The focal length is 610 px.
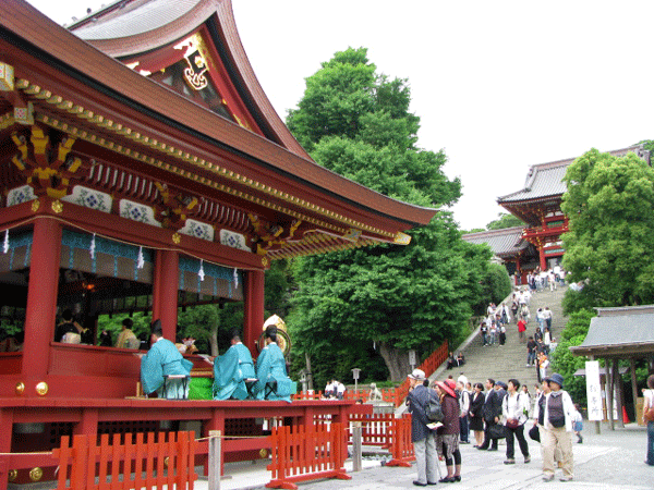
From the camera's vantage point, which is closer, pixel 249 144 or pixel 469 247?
pixel 249 144

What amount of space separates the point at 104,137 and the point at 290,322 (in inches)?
865

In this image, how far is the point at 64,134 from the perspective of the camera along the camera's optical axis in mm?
8672

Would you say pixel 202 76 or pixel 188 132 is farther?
pixel 202 76

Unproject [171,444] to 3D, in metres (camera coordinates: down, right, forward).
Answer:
(2.38, -1.85, 7.27)

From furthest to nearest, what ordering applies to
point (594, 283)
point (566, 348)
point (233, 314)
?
point (233, 314), point (594, 283), point (566, 348)

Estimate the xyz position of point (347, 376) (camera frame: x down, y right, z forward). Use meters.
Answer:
(7.15, 1.10, 33.25)

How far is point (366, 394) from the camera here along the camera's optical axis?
23.9 meters

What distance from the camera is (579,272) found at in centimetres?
3058

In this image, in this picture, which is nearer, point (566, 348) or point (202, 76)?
point (202, 76)

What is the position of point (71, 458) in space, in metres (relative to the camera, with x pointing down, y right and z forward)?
(2.19, -2.61, 6.24)

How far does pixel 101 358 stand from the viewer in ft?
31.3

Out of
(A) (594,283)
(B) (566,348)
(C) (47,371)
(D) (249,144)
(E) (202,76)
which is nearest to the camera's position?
(C) (47,371)

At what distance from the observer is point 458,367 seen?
3019cm

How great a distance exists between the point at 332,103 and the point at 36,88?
31.2 metres

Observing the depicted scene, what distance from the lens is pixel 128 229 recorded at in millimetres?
10234

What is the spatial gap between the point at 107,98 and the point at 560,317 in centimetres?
3407

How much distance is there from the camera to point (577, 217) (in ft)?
104

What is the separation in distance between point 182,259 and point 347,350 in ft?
62.0

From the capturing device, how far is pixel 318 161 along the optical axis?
107 ft

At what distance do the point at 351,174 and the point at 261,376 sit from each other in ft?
66.5

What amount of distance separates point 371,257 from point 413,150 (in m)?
9.39

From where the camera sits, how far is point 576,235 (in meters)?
31.5
